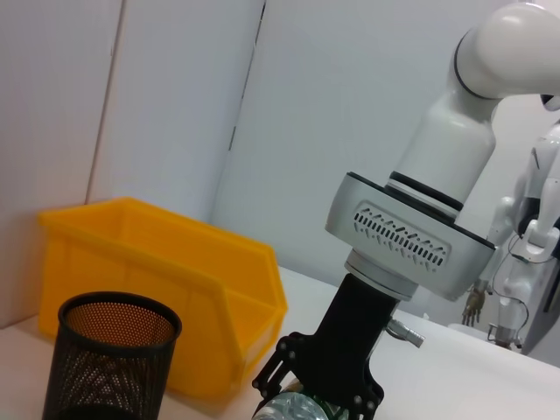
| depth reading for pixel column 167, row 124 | 67.5 centimetres |
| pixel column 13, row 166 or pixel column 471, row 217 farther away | pixel column 471, row 217 |
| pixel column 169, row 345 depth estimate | 35.5 centimetres |
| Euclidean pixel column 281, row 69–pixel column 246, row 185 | 20.6 centimetres |
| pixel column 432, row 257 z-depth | 36.5 centimetres |
